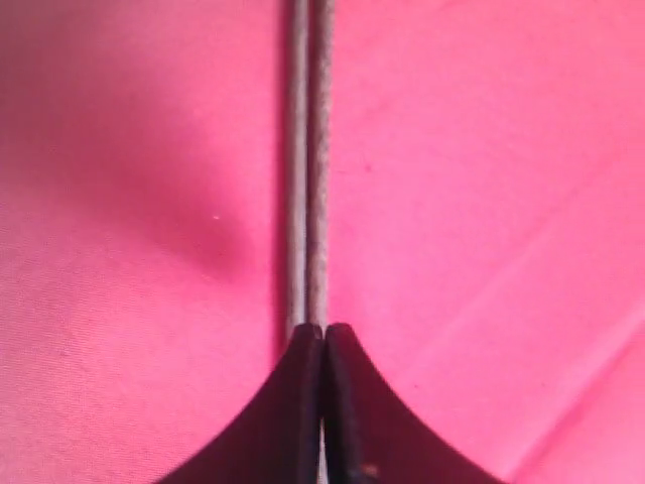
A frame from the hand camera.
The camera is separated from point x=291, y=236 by 0.146 metres.
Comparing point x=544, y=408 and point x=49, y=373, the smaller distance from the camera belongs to point x=49, y=373.
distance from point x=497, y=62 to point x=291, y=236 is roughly 0.085 metres
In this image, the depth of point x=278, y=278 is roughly 0.146 metres.
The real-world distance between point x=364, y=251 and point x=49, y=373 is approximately 0.093 metres.
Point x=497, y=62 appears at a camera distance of 0.158 metres.
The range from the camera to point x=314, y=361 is 0.096 metres.
